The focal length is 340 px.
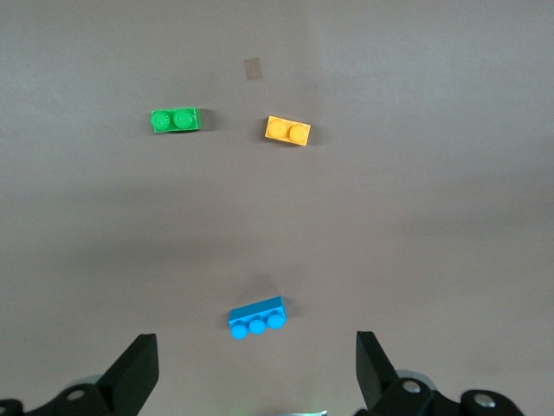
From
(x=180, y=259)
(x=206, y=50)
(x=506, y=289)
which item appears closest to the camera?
(x=206, y=50)

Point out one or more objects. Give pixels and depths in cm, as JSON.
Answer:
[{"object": "yellow block", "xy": [287, 130], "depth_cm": 49.3}, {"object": "blue brick", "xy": [257, 317], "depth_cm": 56.4}, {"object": "green brick", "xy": [174, 120], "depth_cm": 46.6}]

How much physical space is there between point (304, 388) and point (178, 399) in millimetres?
243

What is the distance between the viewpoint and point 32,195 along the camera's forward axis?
53.3cm

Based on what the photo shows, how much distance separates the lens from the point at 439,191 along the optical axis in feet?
1.834

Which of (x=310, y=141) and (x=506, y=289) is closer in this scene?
(x=310, y=141)

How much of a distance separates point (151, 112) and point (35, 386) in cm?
55.2

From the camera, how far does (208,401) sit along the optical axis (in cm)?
64.6

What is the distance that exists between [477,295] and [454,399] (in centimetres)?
22.8

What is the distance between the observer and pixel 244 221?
1.833ft

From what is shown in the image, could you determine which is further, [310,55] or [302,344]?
[302,344]

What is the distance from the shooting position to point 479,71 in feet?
1.687

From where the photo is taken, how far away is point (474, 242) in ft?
1.916

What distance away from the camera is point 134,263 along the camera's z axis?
0.569m

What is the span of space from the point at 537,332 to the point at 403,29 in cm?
60.5

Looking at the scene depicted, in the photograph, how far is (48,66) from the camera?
48.8cm

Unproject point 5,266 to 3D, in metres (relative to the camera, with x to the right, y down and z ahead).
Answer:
(-0.461, 0.092, 0.559)

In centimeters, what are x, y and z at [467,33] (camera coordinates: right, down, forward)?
(28.2, -26.8, 50.0)
